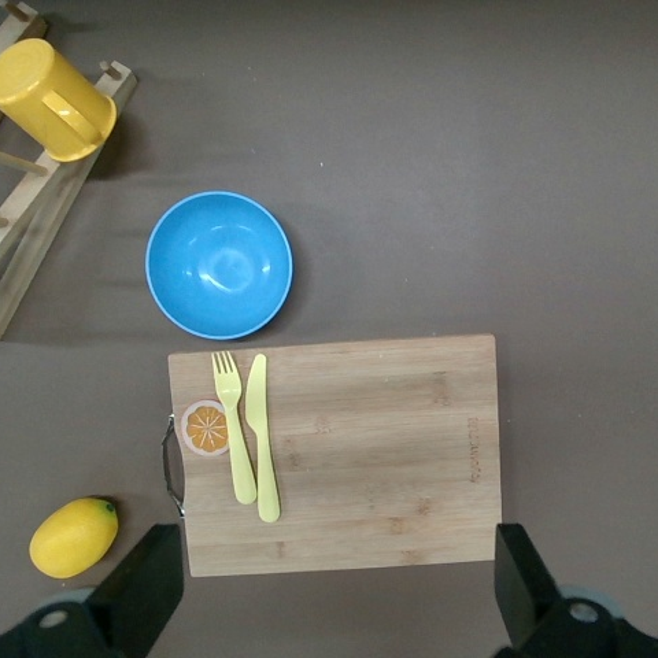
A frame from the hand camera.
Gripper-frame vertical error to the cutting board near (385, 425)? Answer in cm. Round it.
Down 6 centimetres
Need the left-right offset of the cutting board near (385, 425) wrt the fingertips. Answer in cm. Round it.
Right 2 centimetres
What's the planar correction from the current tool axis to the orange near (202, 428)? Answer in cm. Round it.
Left 16 centimetres, down 6 centimetres
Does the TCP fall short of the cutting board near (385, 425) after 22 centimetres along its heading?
Yes
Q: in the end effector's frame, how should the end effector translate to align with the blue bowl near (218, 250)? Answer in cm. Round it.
Left 14 centimetres, up 11 centimetres
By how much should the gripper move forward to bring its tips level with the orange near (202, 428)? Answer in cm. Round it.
37 centimetres
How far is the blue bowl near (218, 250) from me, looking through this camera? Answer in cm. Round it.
52 centimetres
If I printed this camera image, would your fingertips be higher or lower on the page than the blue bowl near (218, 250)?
Lower
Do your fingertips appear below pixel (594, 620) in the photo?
No
